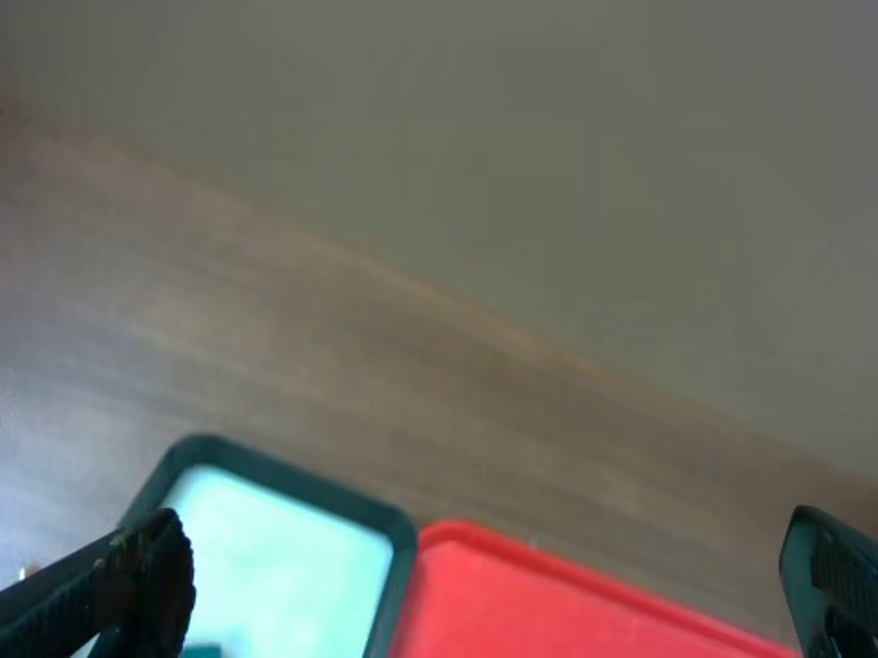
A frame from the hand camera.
- the red tray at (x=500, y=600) lateral position vs fingertips (millimeters; use signs: + is left): -10
- remaining stroke from the fingertips to the red tray (millimeters): 257
